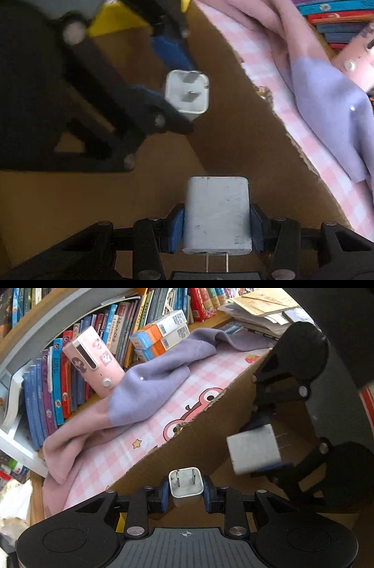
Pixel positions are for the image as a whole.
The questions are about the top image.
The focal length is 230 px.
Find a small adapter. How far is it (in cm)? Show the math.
Pixel: (187, 94)
Edge pixels: (186, 117), (187, 70)
Size in pixels = sqrt((187 - 186)^2 + (117 - 70)^2) = 47 px
Actual size ≈ 2.9 cm
Distance = focal length * actual size / size in pixels = 230 * 2.9 / 47 = 14.2 cm
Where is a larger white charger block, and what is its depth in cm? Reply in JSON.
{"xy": [217, 213], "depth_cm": 12.9}
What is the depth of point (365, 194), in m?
0.30
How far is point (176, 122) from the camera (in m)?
0.13
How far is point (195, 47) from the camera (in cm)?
15.9
